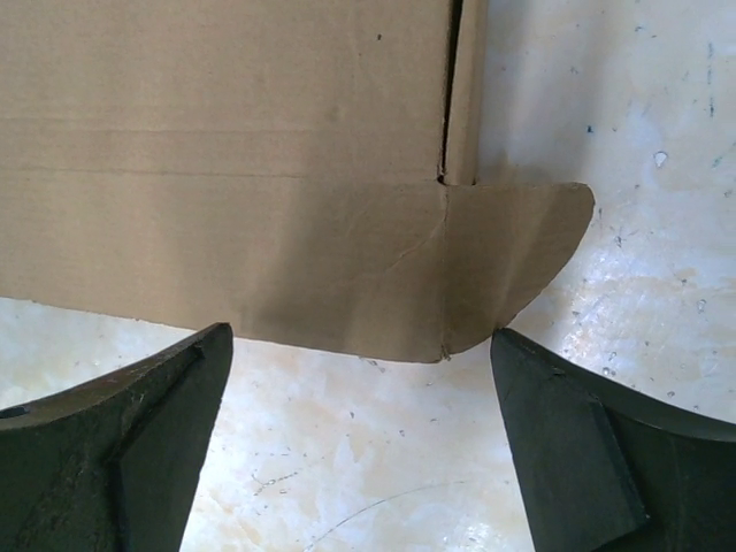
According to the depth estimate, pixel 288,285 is 16.0 cm from the camera.
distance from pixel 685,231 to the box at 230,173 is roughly 16.5 cm
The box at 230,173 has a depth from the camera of 15.7 cm.
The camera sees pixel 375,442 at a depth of 21.6 cm.
